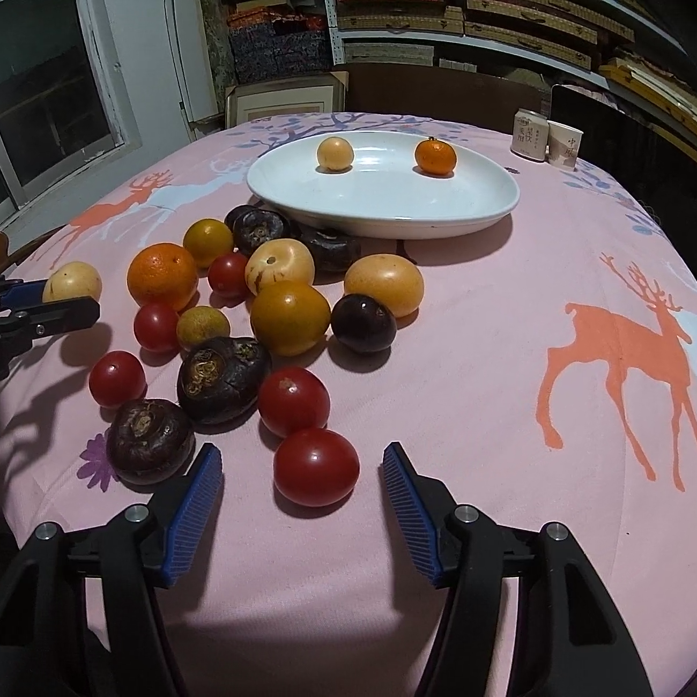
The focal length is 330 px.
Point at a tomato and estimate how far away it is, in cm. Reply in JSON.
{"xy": [317, 468], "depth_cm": 10.7}
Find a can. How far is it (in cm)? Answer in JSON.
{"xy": [529, 143], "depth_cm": 36.2}
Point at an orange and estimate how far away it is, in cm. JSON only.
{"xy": [162, 272], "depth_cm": 17.7}
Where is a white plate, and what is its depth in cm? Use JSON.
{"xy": [383, 197], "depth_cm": 26.8}
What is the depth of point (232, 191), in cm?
33.3
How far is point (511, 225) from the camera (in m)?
0.237
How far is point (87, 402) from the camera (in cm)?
16.2
